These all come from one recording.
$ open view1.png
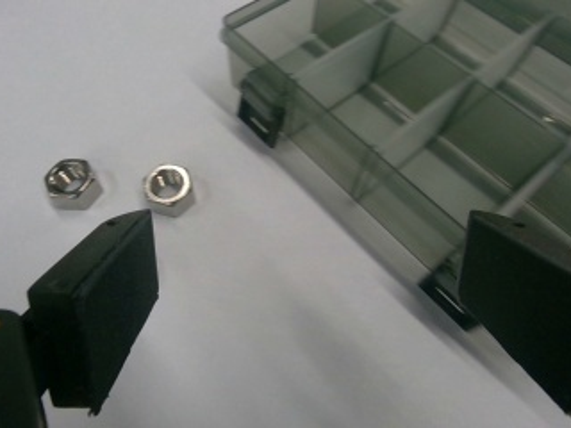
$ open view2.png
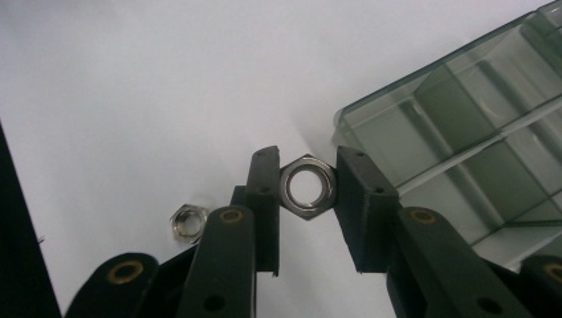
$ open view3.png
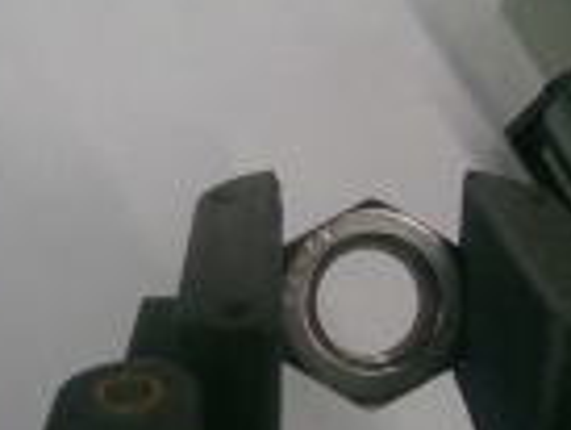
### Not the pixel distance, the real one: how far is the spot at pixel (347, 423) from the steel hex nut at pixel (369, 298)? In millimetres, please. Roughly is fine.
22

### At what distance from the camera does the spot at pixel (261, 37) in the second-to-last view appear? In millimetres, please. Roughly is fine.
204

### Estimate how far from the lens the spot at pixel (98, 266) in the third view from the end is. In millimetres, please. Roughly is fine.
69

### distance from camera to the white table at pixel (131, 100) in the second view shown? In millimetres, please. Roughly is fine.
192

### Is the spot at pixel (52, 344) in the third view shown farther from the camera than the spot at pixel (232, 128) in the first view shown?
nope

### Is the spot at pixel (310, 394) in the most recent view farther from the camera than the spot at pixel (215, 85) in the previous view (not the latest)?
nope

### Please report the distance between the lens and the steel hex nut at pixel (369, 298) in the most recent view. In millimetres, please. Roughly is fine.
163

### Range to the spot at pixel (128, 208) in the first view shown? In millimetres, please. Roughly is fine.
178

